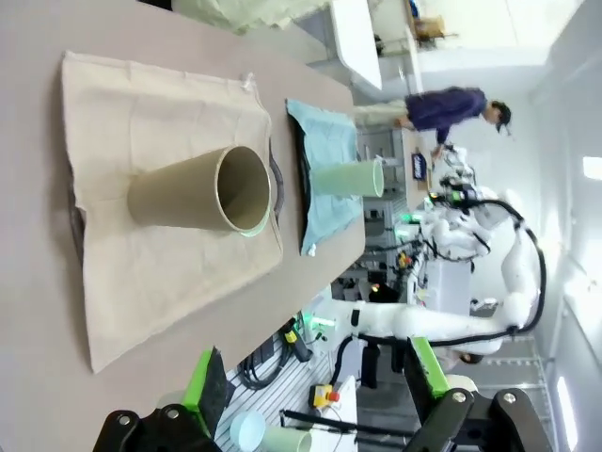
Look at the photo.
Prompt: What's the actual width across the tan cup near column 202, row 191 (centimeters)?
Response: 7.2 cm

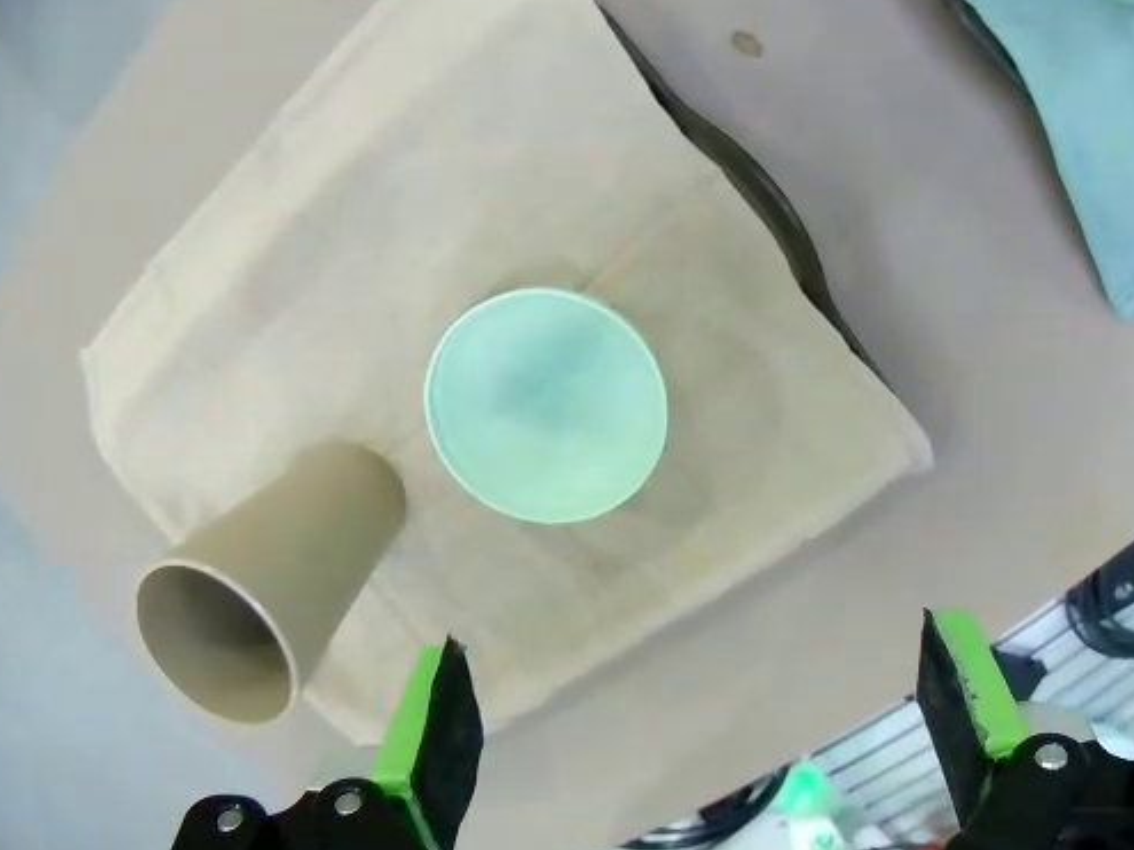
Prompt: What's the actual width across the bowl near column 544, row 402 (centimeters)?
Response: 11.5 cm

